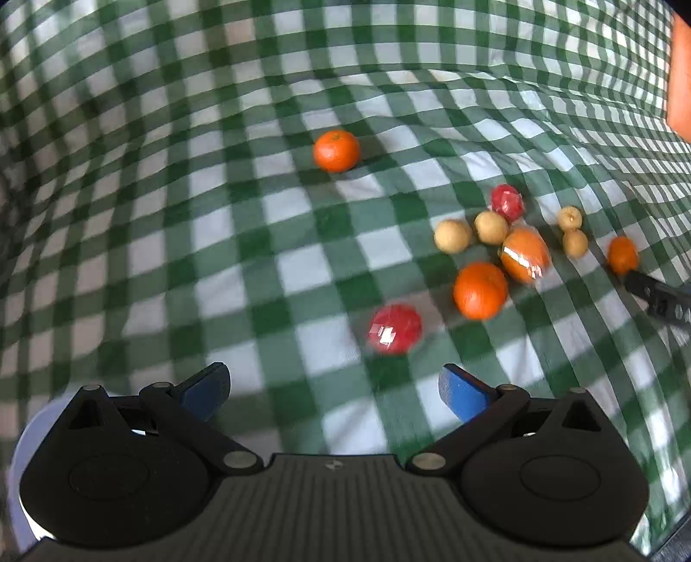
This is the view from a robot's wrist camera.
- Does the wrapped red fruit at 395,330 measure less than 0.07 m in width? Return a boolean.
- true
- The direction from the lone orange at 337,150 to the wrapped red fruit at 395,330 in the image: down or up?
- down
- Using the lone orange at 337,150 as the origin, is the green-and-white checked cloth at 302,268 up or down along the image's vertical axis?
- down
